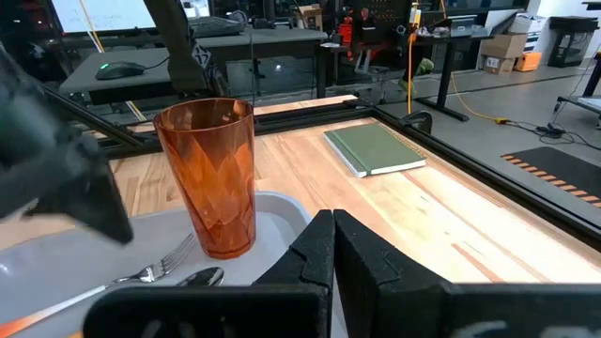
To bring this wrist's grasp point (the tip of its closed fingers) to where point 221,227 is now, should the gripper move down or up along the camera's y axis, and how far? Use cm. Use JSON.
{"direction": "down", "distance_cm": 4.1}

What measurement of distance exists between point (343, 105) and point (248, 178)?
0.50m

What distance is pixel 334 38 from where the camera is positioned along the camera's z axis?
2372mm

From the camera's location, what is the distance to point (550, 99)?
141.14 inches

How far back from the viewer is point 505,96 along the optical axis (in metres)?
3.73

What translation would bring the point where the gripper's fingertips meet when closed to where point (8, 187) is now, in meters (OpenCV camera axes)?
(-0.170, -0.009, 0.053)

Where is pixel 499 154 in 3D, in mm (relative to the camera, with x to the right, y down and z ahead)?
(1526, -118, 2428)

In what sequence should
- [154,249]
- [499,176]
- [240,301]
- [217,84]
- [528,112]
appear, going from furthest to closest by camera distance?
[528,112] → [217,84] → [499,176] → [154,249] → [240,301]

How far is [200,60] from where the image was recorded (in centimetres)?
51.8

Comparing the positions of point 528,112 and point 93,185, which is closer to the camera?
point 93,185

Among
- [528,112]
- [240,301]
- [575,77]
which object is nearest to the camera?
[240,301]

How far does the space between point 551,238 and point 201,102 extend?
0.42 m

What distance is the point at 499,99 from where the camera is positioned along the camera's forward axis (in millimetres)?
3590

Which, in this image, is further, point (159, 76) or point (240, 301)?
point (159, 76)

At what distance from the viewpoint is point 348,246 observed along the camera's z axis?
7.9 cm

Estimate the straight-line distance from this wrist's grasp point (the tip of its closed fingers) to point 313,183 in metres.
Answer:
0.36

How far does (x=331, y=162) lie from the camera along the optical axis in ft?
1.72

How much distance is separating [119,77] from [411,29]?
212.7 centimetres

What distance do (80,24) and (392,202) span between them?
2835 millimetres

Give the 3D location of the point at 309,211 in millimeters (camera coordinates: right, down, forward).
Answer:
(2, 57, 411)

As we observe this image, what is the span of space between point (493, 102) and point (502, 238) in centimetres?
380.5

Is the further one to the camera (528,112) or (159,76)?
(528,112)

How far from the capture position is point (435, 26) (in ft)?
8.94

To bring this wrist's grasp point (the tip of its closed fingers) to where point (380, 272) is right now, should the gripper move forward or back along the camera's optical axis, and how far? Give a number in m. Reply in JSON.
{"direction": "back", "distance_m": 0.046}

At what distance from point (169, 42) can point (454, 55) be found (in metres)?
3.31

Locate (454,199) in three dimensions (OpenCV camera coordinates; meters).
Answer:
(0.204, 0.042, 0.427)

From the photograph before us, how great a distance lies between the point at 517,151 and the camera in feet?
8.10
